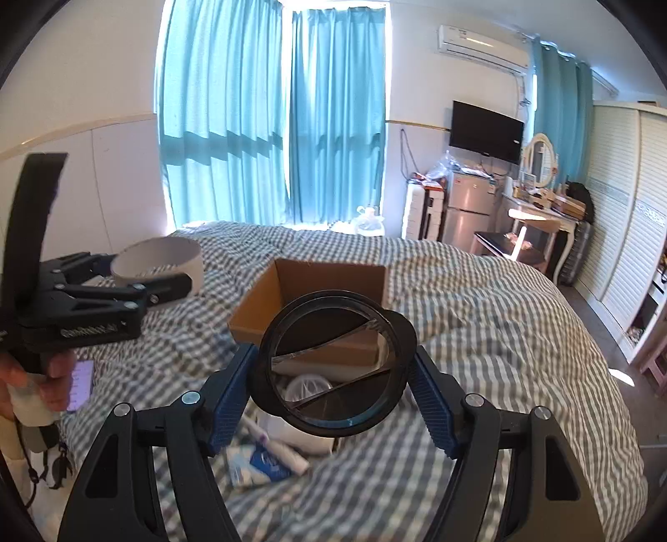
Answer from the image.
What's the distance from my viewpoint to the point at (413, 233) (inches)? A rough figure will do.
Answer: 79 in.
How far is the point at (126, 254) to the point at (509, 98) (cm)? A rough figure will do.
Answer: 278 cm.
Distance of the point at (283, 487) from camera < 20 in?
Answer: Yes.
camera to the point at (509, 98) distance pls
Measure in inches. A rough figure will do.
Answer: 59 in.
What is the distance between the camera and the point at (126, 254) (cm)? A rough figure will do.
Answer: 18 cm.
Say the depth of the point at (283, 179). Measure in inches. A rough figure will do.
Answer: 90 in.
